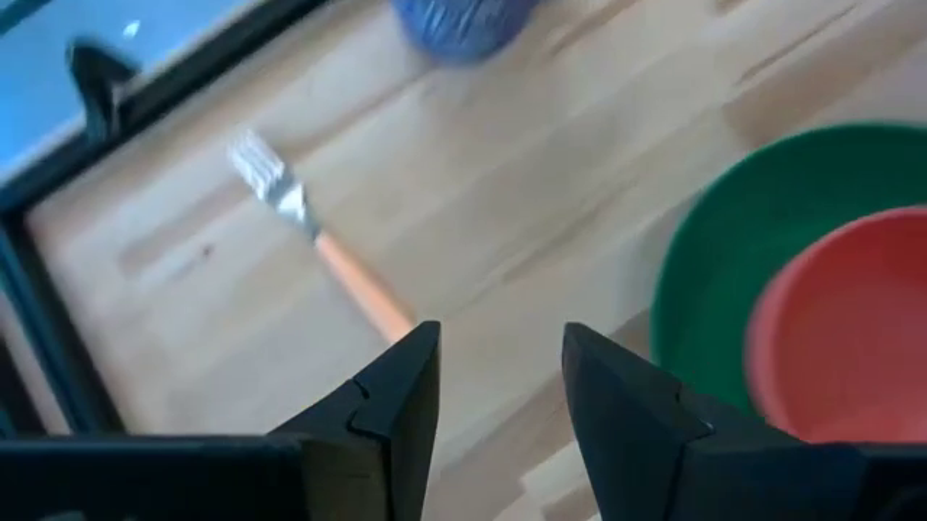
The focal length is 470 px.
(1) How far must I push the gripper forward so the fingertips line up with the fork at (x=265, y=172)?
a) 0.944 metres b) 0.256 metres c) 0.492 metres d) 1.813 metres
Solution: b) 0.256 metres
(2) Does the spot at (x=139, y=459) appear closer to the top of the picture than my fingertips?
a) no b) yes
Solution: a) no
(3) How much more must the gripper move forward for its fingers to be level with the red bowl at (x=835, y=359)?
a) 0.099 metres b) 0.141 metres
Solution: b) 0.141 metres
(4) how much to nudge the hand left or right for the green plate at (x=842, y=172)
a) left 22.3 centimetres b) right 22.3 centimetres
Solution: b) right 22.3 centimetres
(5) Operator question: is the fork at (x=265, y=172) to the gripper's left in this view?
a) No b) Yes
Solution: b) Yes
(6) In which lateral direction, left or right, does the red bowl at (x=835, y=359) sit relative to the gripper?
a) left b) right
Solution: b) right
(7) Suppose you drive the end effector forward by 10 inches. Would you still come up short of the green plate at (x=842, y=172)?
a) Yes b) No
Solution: b) No
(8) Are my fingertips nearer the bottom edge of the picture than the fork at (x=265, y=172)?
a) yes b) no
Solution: a) yes
